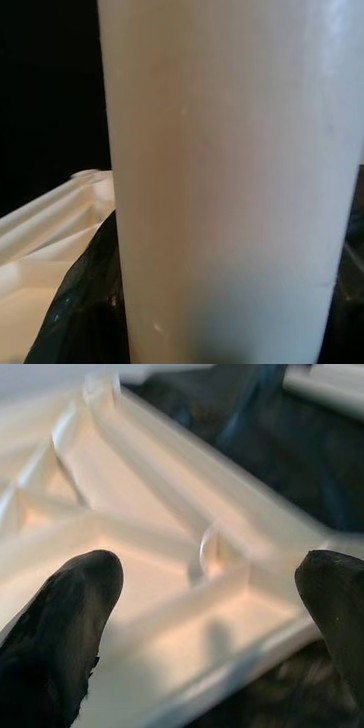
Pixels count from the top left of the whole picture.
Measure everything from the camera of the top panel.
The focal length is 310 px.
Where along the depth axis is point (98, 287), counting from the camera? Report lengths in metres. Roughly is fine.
0.06 metres
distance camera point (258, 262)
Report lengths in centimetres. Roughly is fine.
5 centimetres
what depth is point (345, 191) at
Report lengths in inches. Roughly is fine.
2 inches
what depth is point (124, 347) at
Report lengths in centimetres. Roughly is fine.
6 centimetres
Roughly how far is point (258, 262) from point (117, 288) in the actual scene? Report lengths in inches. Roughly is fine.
1 inch
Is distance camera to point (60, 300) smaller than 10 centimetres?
Yep
